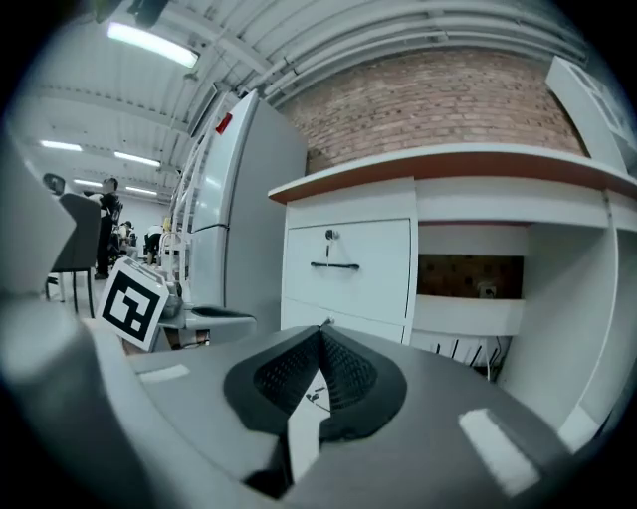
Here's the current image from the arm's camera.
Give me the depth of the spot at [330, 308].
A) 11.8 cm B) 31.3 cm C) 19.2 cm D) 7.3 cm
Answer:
B) 31.3 cm
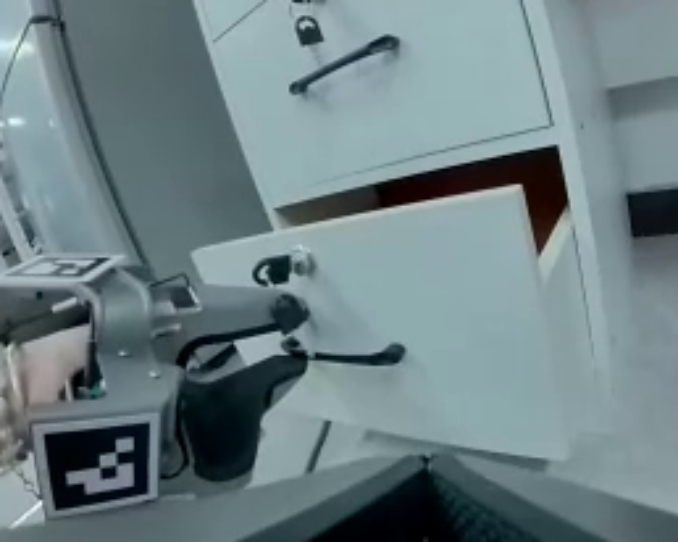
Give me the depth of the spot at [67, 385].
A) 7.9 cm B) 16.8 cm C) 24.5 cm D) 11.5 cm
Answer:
B) 16.8 cm
